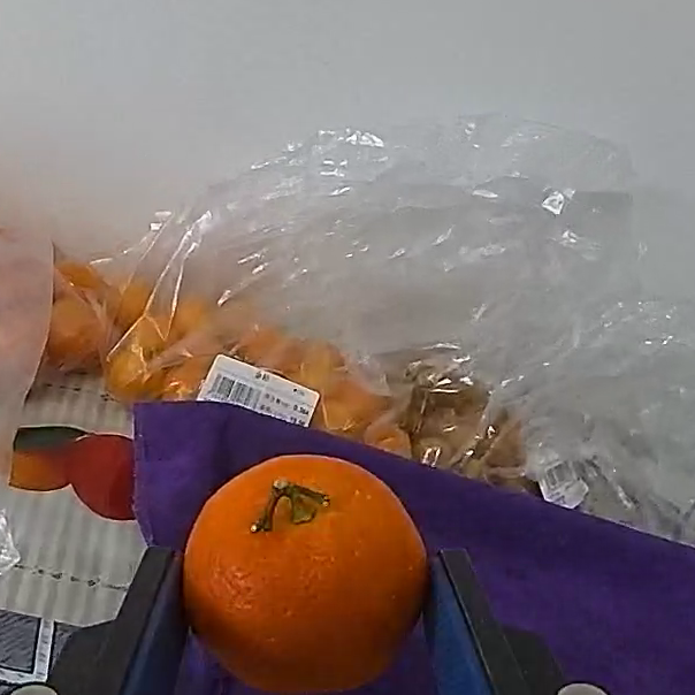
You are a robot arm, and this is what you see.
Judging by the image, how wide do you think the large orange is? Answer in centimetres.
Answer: Looks like 4 centimetres.
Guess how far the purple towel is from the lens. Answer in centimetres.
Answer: Looks like 34 centimetres.
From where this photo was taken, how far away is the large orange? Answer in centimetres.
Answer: About 10 centimetres from the camera.
